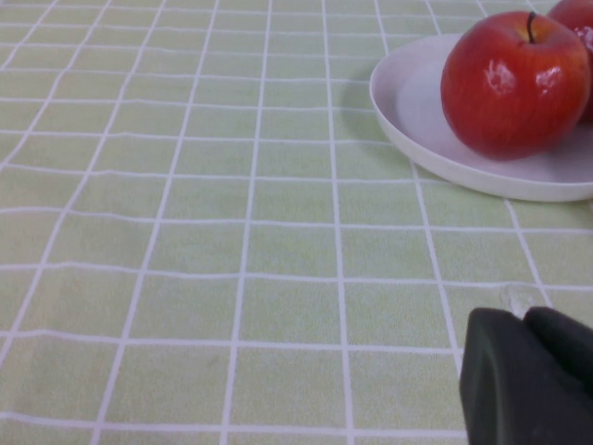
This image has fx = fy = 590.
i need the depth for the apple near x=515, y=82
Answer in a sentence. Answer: The apple near x=515, y=82 is at a depth of 0.310 m.
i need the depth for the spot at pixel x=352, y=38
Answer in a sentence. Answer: The spot at pixel x=352, y=38 is at a depth of 0.496 m.
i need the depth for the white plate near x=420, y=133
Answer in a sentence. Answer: The white plate near x=420, y=133 is at a depth of 0.383 m.
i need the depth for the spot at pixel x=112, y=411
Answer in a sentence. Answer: The spot at pixel x=112, y=411 is at a depth of 0.232 m.
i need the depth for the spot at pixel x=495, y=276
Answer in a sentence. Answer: The spot at pixel x=495, y=276 is at a depth of 0.289 m.
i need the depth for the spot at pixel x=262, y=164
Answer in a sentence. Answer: The spot at pixel x=262, y=164 is at a depth of 0.359 m.
